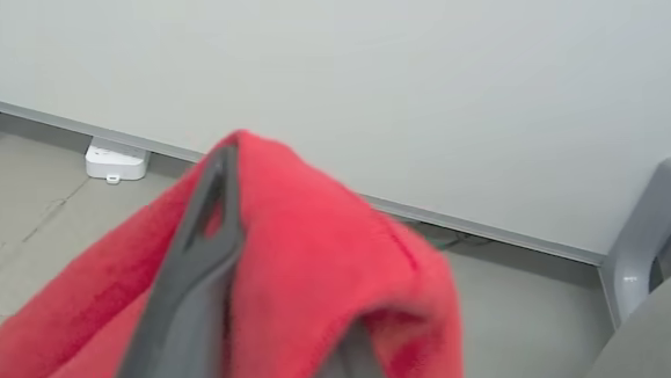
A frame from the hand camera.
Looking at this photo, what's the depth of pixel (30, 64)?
30.1 inches.

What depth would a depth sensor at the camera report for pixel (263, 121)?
29.2 inches.

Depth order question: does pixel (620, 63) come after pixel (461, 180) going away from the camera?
No.

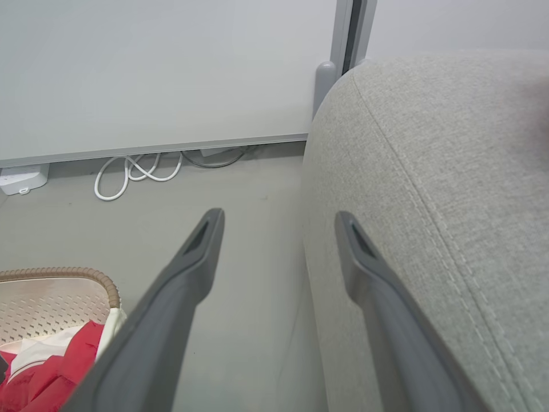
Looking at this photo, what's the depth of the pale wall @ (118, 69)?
19.8 inches.

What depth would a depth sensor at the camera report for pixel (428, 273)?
5.4 inches.

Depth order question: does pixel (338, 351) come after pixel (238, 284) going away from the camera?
No.

